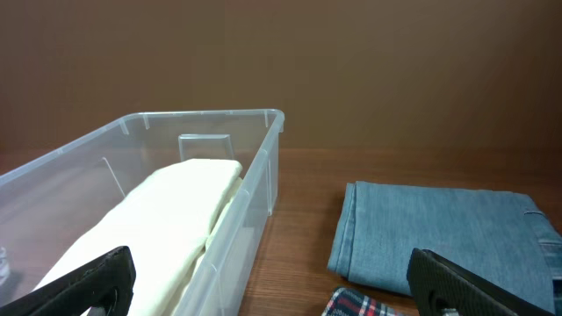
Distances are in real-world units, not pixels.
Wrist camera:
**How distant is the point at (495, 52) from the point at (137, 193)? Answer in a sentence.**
Measured point to point, the point at (137, 193) and the point at (495, 52) are 63.1 centimeters apart.

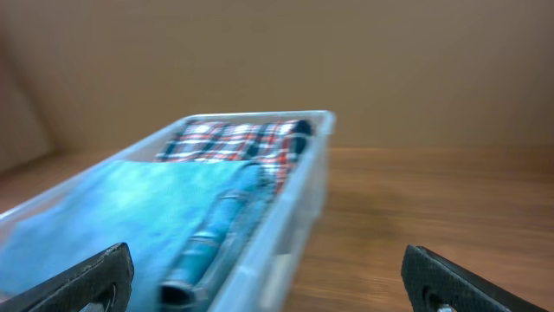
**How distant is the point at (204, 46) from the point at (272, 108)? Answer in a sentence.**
Measured point to point, the point at (272, 108) and the point at (204, 46) are 19.8 centimeters apart.

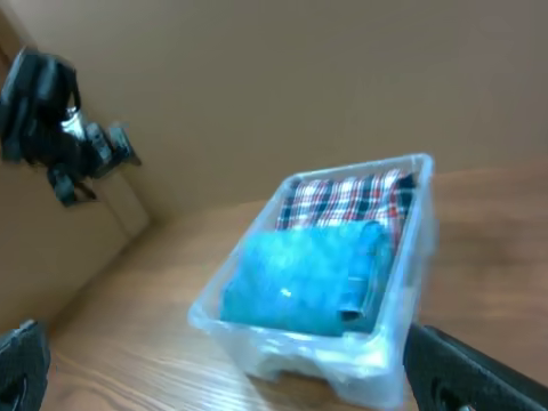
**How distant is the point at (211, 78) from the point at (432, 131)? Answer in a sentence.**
Measured point to point, the point at (432, 131) and the point at (211, 78) are 49.4 centimeters apart.

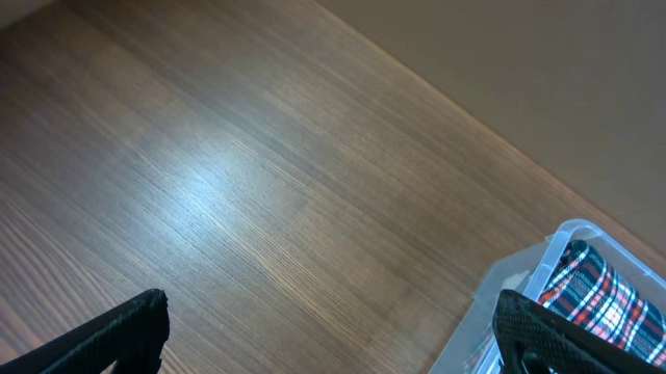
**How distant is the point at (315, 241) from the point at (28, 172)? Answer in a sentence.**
Measured point to point, the point at (28, 172) and the point at (315, 241) are 35.2 centimeters apart.

